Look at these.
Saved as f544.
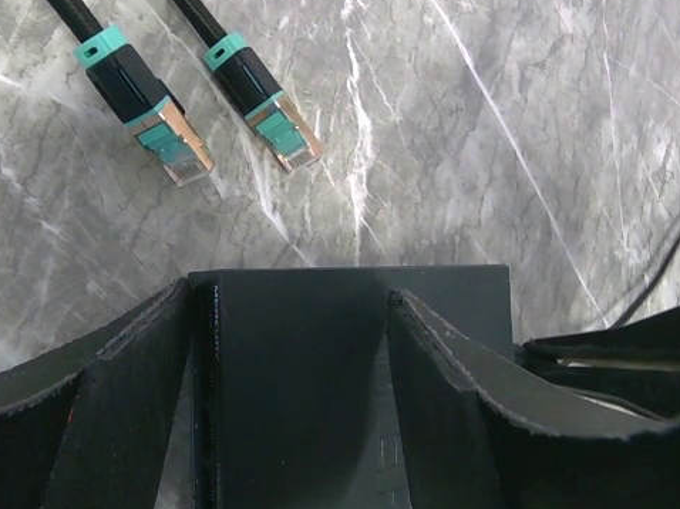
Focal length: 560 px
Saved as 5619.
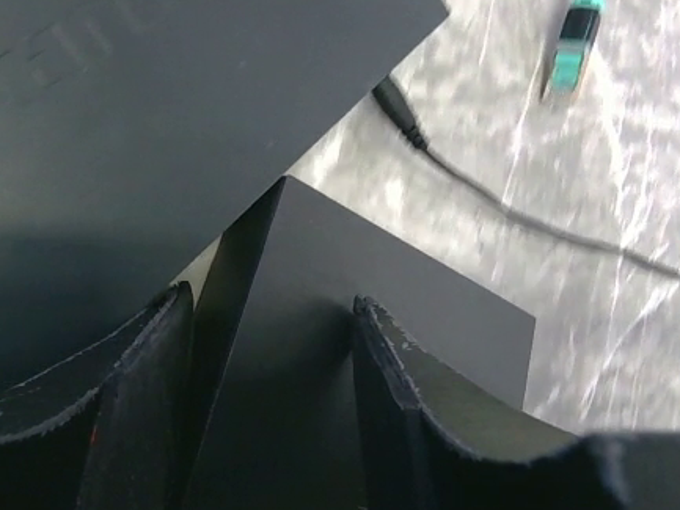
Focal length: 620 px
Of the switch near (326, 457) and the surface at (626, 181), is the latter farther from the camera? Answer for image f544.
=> yes
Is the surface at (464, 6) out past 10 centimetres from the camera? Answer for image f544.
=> yes
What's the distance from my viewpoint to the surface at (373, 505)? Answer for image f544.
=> It's roughly 15.0 centimetres from the lens.
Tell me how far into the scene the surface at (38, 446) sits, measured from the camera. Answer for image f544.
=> 6.9 centimetres or so.
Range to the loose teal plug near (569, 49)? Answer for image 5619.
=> I'd estimate 23.9 centimetres.
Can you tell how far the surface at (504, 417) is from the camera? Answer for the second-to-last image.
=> Close to 6.7 centimetres.
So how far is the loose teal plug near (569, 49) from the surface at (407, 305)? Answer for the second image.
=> I'd say 13.8 centimetres.
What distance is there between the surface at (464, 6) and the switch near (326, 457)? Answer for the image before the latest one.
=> ~17.4 centimetres
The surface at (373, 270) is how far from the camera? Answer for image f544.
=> Approximately 15.6 centimetres.
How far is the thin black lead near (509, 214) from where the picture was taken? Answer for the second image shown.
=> Depth: 23.1 centimetres.
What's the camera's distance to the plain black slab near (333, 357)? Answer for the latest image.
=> Close to 14.6 centimetres.
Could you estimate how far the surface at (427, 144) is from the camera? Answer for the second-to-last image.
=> I'd estimate 20.3 centimetres.
